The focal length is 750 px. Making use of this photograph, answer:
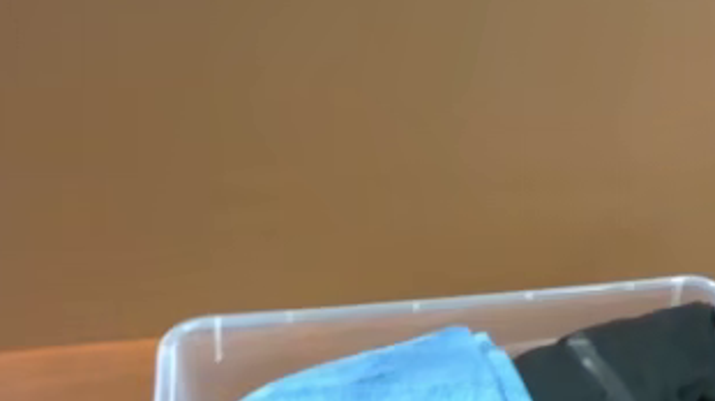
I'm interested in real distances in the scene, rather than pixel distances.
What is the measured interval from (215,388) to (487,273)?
31.9cm

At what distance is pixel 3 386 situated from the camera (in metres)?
0.626

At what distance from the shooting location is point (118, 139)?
593mm

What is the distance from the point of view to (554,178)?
2.228 feet

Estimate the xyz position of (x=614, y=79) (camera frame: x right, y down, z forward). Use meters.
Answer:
(0.229, -0.109, 0.642)

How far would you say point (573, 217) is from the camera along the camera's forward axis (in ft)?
2.311

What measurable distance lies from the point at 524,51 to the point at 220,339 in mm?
337

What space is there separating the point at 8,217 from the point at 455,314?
34.0 cm

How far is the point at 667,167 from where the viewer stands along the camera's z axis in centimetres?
69.8

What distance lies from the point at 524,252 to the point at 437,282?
0.296 feet

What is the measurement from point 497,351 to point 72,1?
0.365 meters

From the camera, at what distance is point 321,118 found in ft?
2.015

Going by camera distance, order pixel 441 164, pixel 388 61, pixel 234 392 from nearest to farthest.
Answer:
pixel 234 392, pixel 388 61, pixel 441 164

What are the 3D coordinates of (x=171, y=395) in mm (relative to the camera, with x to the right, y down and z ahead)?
(-93, 100, 410)

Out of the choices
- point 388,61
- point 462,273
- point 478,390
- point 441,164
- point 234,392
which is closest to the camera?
point 478,390

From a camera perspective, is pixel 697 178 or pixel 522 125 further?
pixel 697 178

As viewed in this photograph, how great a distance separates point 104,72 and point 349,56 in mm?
172

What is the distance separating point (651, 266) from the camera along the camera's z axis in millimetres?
753

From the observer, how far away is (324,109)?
2.003ft

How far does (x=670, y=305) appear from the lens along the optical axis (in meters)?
0.519

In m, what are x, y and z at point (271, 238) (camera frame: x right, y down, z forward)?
(-0.069, 0.032, 0.654)

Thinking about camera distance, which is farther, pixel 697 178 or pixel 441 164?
pixel 697 178

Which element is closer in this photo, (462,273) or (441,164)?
(441,164)
